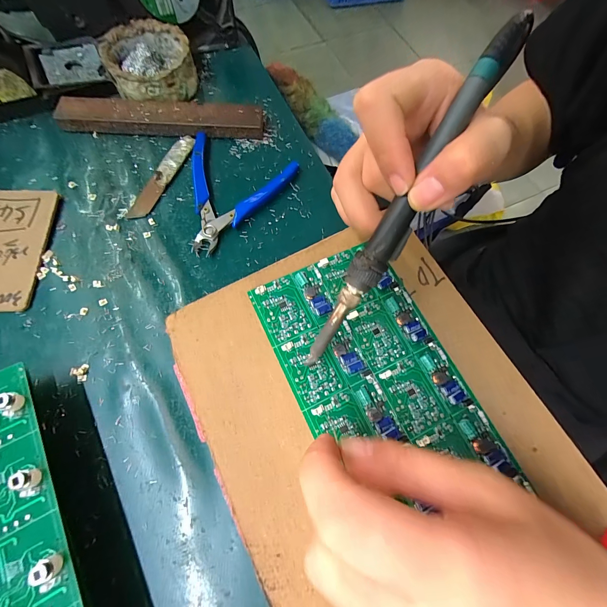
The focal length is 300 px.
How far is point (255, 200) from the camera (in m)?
0.273
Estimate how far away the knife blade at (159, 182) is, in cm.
28.6
